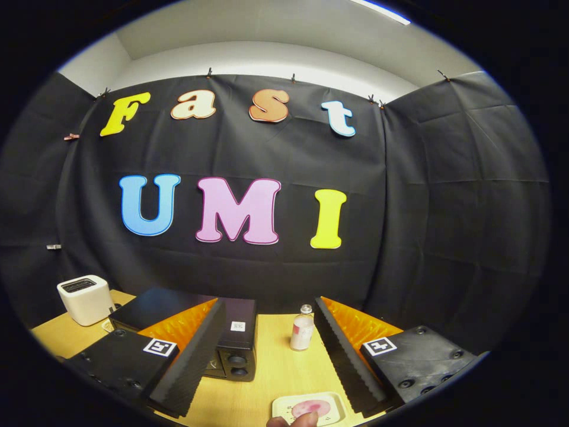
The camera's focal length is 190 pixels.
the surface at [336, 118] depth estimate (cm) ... 91.2
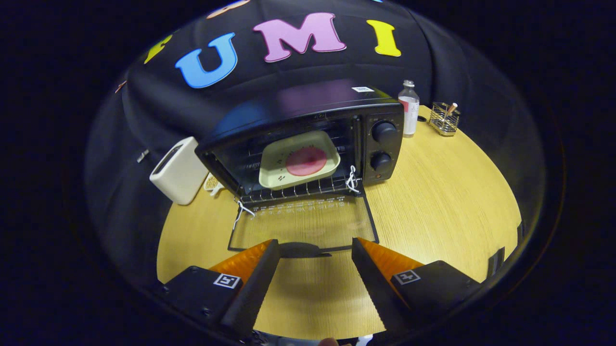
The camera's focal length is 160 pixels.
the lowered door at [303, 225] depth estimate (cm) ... 29.0
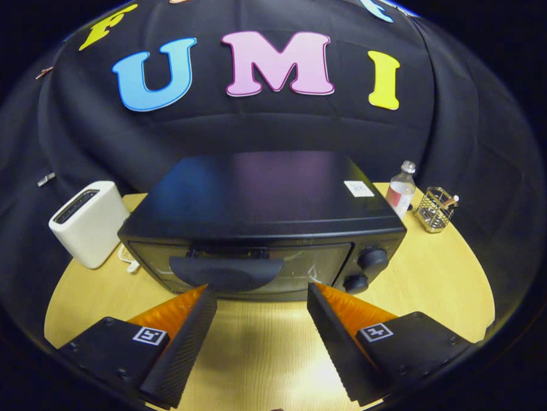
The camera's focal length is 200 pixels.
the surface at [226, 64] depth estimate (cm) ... 49.4
